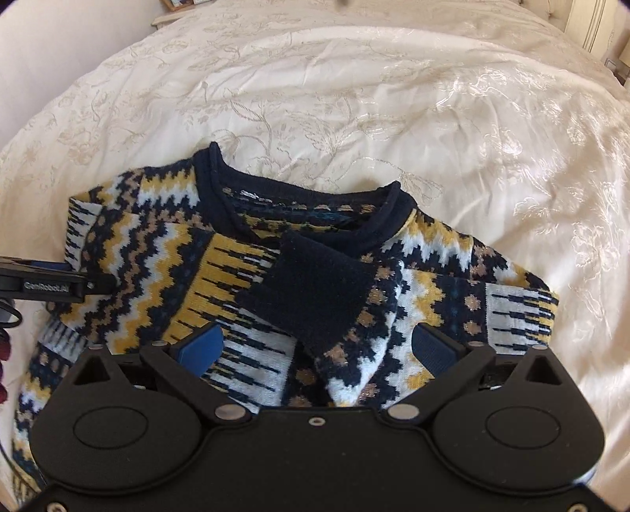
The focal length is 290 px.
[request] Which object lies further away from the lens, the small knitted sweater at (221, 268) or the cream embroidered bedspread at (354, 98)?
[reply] The cream embroidered bedspread
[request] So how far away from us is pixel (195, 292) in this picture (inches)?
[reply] 7.4 inches
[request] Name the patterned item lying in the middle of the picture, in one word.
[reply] sweater
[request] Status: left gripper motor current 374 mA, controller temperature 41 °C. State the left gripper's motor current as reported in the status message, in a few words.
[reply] 374 mA
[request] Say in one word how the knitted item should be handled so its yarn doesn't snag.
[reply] gently
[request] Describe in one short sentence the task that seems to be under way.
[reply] A garment is being folded on a bed.
